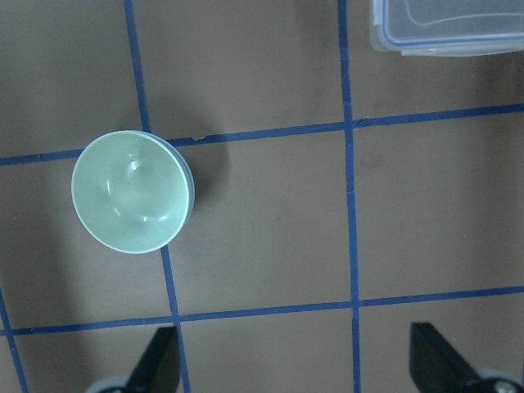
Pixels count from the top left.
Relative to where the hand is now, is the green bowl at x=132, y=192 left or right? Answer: Looks like left.
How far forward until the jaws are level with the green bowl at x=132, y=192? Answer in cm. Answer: 31.9 cm or so.
